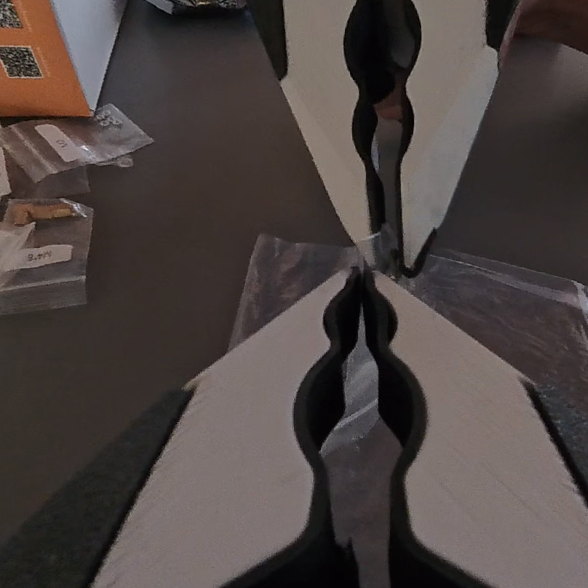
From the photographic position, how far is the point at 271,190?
0.962 ft

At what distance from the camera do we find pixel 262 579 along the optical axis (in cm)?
6.6

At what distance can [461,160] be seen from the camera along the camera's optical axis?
0.161m

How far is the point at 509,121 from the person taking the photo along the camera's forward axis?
1.061 feet

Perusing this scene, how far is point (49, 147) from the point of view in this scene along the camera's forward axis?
30.3 cm

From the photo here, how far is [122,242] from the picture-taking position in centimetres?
27.4

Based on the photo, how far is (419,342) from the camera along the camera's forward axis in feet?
0.342

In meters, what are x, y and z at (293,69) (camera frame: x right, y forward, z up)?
(0.003, 0.178, 0.065)

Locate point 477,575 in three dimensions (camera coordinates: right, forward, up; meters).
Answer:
(0.021, 0.063, -0.032)

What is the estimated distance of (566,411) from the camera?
0.277ft

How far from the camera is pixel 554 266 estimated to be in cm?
25.7
